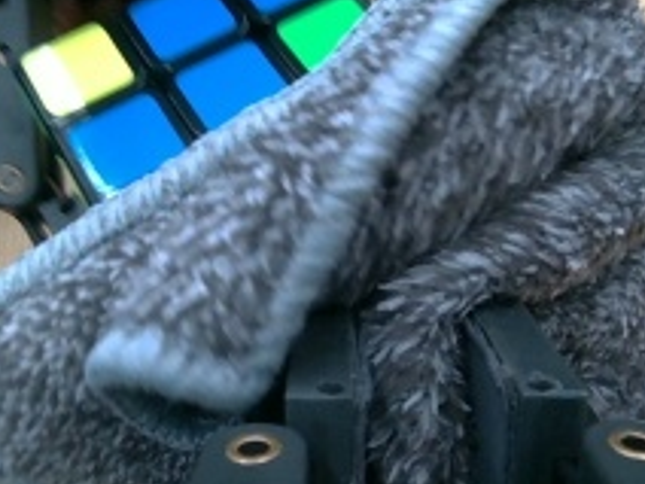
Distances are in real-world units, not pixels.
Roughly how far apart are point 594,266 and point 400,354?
1.34 inches

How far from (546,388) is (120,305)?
0.05 meters

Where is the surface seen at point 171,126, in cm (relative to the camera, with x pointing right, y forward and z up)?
(-2.8, 12.7, 2.1)

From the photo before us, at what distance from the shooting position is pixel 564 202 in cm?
9.2

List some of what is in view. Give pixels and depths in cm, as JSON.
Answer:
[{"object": "grey cloth", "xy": [345, 232], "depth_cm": 8.4}]

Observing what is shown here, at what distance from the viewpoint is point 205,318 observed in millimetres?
80

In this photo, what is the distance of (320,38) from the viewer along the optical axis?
0.451 ft

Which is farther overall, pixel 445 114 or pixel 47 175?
pixel 47 175

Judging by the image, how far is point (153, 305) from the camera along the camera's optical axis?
0.263 ft

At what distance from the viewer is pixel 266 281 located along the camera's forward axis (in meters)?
0.08

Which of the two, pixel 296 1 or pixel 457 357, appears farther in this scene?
pixel 296 1

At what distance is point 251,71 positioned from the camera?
0.13 m

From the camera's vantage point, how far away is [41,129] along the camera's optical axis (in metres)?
0.13

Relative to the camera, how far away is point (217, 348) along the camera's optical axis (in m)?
0.08

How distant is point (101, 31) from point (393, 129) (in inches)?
3.05

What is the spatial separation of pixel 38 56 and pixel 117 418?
0.08 meters

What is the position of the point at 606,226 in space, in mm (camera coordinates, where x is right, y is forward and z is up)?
(41, 93, 2)
